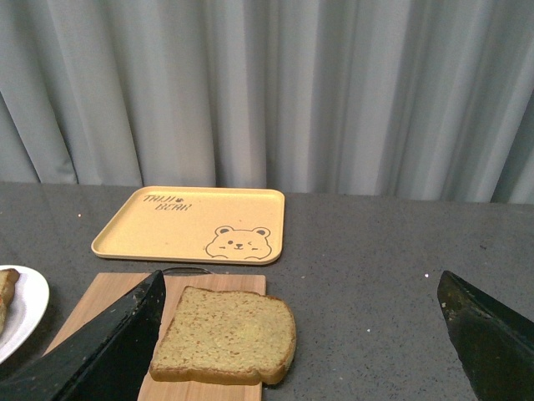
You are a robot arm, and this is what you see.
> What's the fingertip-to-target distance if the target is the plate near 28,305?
44.5 cm.
